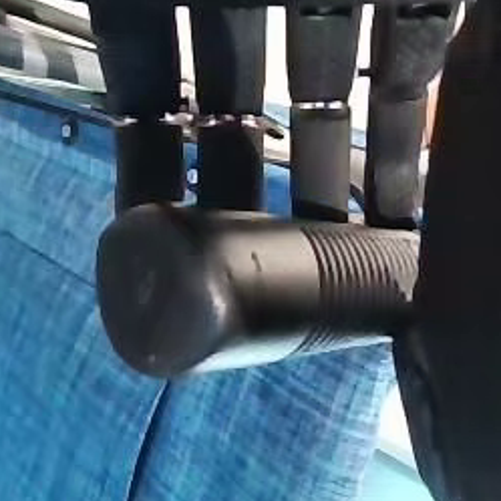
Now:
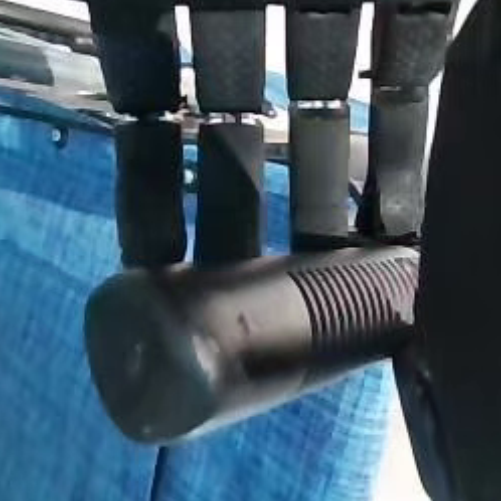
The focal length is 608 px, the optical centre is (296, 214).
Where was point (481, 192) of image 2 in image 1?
on the gripper
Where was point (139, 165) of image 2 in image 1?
moved
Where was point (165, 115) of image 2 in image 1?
on the gripper
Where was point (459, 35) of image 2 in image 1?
on the gripper
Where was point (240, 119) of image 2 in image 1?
on the gripper
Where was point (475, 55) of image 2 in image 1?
on the gripper
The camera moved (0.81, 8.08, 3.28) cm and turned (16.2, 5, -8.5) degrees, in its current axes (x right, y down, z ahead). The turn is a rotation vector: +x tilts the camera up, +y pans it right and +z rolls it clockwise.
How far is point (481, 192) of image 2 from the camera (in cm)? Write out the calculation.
In image 1: it moves with the camera, so can't triangulate
Depth by eye ≈ 6.8 cm
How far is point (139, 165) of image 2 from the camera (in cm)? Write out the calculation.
In image 1: it moved, so can't triangulate
Depth by eye ≈ 14.9 cm
